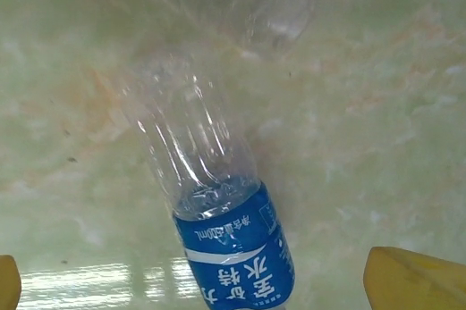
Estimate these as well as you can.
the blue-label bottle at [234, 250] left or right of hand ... Right
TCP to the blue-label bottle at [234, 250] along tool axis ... 80 mm
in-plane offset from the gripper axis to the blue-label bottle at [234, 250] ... Right: 26 mm / down: 69 mm
